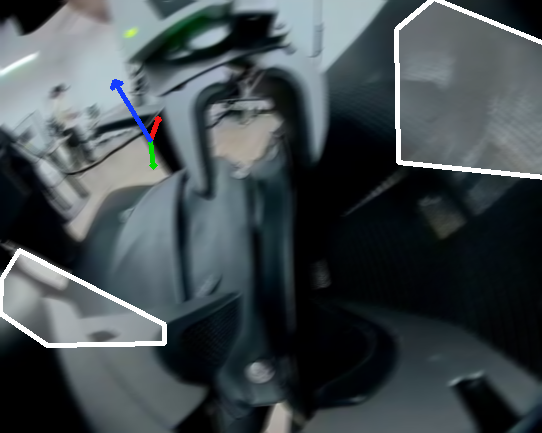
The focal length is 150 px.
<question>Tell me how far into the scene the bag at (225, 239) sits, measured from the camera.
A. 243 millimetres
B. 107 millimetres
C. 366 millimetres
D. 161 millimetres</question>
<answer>D</answer>
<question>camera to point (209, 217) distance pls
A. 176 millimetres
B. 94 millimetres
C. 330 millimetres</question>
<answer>A</answer>
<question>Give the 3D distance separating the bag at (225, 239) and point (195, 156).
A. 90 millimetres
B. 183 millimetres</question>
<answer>A</answer>
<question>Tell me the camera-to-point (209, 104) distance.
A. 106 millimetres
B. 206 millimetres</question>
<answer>A</answer>
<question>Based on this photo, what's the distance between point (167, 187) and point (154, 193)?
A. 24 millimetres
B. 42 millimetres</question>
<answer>A</answer>
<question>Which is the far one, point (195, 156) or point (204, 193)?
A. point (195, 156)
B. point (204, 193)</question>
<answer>B</answer>
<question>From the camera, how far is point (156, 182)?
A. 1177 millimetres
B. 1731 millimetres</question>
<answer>A</answer>
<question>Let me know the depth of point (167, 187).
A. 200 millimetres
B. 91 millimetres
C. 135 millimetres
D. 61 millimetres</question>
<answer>A</answer>
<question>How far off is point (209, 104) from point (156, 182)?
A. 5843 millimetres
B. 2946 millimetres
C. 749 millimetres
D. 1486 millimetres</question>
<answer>D</answer>
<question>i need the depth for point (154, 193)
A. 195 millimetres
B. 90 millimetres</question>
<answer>A</answer>
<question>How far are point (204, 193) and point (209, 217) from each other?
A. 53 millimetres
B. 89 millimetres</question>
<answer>A</answer>
